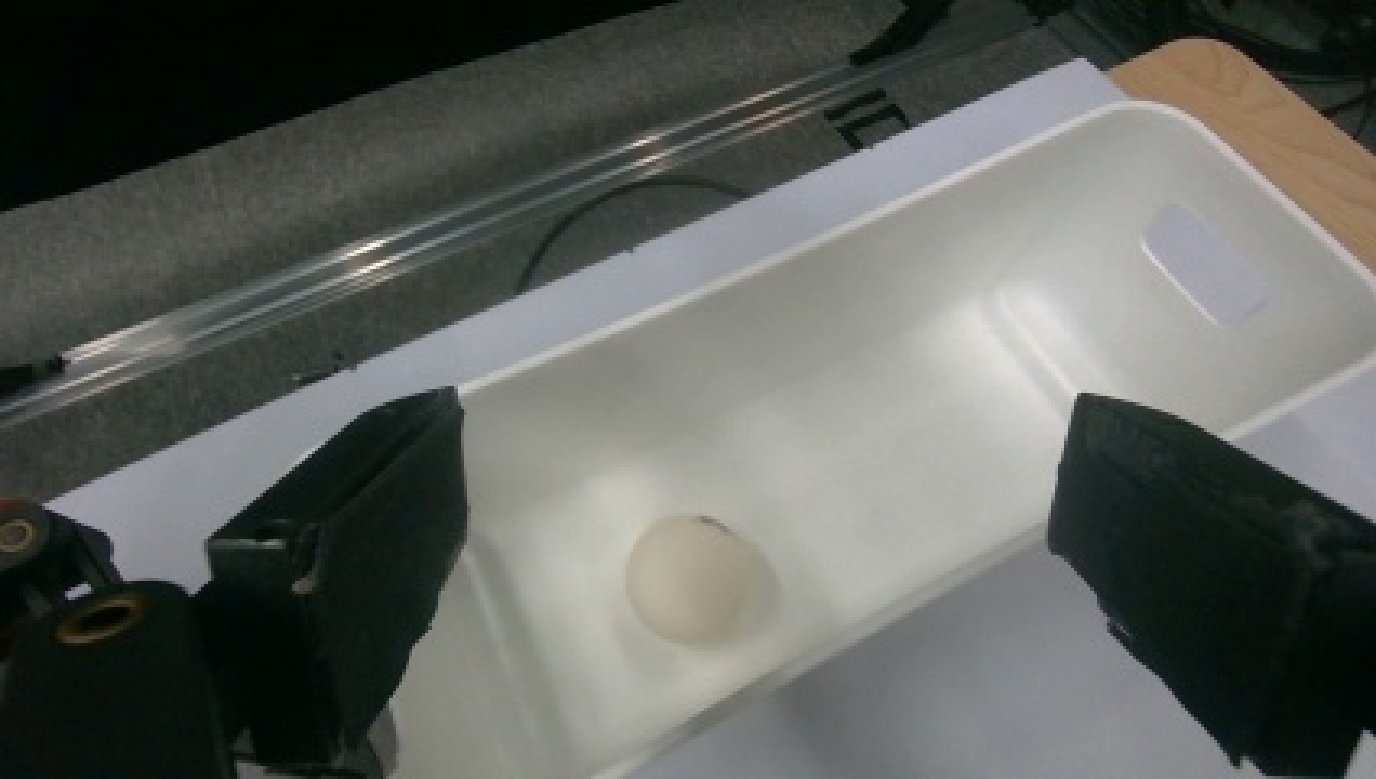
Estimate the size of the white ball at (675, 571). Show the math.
Physical size ≈ 4.5 cm
Opposite edges: (632, 550), (748, 608)
Apparent size = √((748 - 632)² + (608 - 550)²) = 130 px
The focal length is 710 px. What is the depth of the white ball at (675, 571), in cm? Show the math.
Distance from the camera = focal length · physical size / apparent size = 710 · 4.5 / 130 = 24.6 cm
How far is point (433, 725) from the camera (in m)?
0.19
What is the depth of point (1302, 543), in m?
0.06
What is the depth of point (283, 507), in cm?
6.4
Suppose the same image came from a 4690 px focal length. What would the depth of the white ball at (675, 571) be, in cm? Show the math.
Distance from the camera = focal length · physical size / apparent size = 4690 · 4.5 / 130 = 162.3 cm
